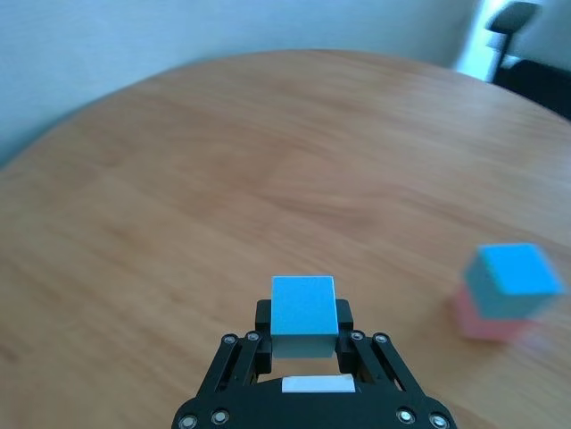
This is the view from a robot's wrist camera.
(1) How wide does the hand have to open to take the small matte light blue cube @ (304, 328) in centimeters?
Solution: ~2.9 centimetres
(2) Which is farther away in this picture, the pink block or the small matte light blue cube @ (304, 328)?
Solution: the pink block
